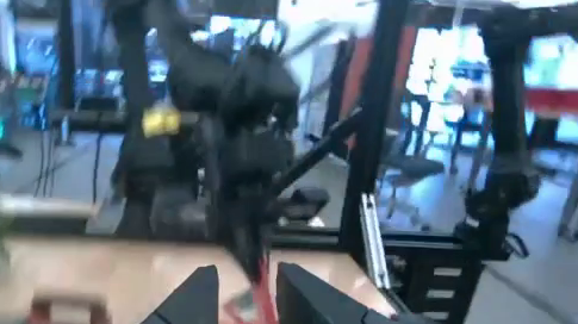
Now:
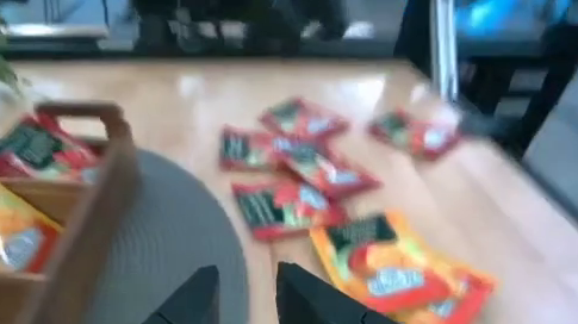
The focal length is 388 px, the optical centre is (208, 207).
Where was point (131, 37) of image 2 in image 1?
[114, 222]
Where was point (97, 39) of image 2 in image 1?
[83, 221]
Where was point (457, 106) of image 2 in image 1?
[390, 299]
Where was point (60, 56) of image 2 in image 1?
[51, 232]
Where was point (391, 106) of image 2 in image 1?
hidden
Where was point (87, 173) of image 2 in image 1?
out of view
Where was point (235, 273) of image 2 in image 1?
out of view
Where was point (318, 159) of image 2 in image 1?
out of view
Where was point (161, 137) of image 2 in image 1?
[134, 320]
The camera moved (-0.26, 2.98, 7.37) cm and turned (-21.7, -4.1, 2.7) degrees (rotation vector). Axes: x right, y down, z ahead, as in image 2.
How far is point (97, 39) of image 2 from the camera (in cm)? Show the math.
Same point in image 1: (83, 221)
Lens distortion: small
Without the rotation = (83, 221) rotated by (21.7, 4.1, -2.7) degrees = (104, 76)
Disparity in y = 76 - 39 = 37 px
Pixels from centre = 76 - 207 = -131 px
Depth = (focal length × move down - pixels from centre × move ahead) / disparity = (388 × 2.98 - (-131) × 7.37) / 37 = (1156.24 - (-965.47)) / 37 = 2121.71 / 37 = 57.3 cm
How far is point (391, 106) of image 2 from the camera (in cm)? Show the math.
Same point in image 1: hidden, so can't triangulate
Depth by eye ≈ 43.8 cm
